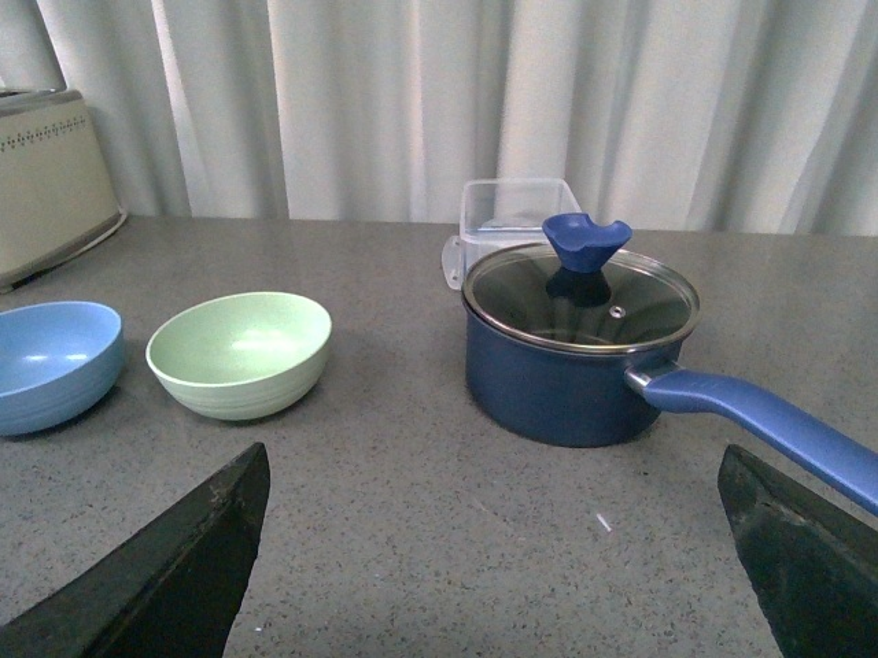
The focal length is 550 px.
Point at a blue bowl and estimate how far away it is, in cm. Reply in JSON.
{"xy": [51, 362], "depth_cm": 44.9}
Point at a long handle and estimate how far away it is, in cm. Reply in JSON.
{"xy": [770, 427], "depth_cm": 25.8}
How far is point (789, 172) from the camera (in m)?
0.70
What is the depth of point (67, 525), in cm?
32.6
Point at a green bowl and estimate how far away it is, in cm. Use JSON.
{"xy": [239, 354], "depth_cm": 46.0}
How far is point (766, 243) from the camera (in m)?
0.71
